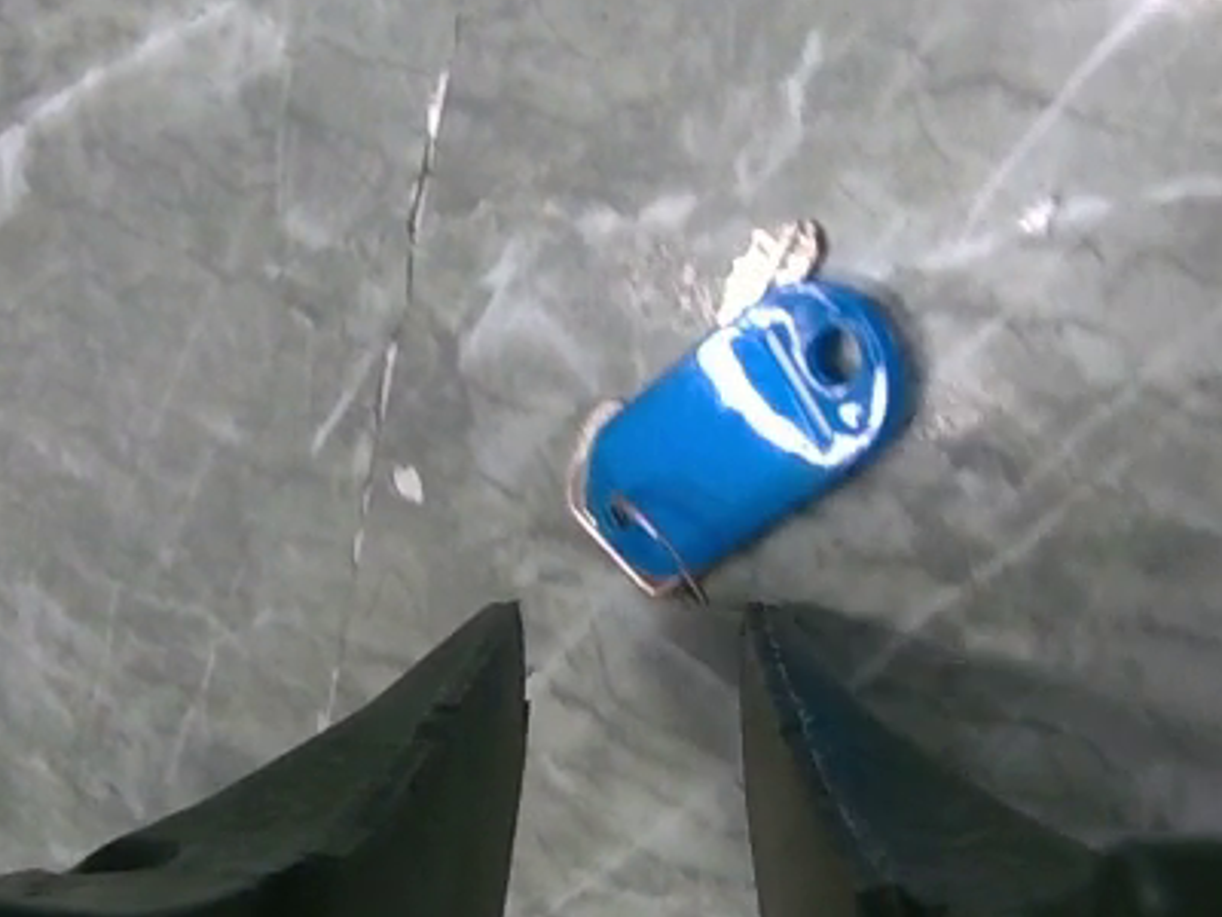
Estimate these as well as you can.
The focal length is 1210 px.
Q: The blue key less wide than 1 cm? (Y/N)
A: N
